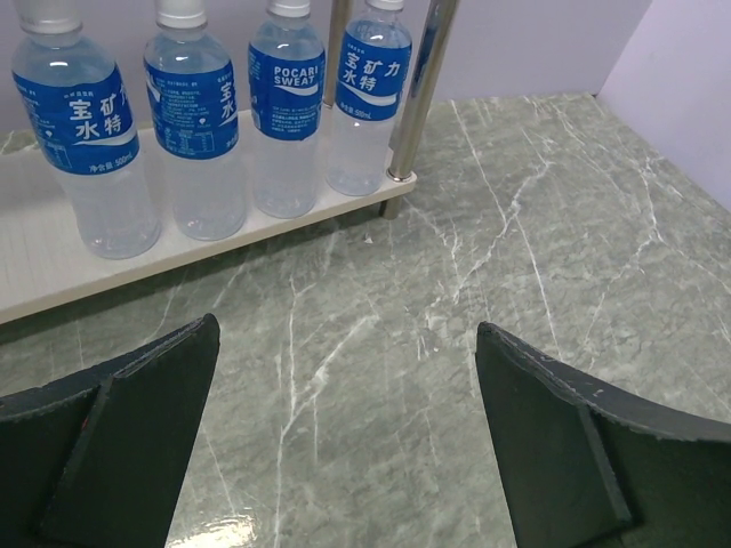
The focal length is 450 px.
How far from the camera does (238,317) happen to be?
1.479 ft

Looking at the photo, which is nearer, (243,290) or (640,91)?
(243,290)

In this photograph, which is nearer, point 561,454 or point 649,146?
point 561,454

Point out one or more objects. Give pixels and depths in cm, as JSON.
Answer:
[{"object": "silver shelf leg", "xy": [417, 93], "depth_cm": 44.1}]

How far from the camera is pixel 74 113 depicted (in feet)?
0.945

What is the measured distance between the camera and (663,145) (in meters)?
0.820

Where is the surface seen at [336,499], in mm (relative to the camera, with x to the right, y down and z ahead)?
(-22, 180, 360)

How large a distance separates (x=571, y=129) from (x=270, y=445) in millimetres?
739

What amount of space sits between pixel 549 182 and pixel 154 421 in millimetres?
690

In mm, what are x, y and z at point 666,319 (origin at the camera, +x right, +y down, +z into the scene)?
(369, 51, 539)

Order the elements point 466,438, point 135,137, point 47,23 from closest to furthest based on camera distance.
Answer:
point 47,23 → point 135,137 → point 466,438

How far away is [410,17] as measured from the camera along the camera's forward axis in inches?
25.96

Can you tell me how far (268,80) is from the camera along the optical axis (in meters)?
0.344

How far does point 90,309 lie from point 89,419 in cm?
40.9

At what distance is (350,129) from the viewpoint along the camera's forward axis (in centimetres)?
43.3

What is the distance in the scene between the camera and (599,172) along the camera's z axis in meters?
0.721

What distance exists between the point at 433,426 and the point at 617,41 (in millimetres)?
833

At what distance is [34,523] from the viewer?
0.071m
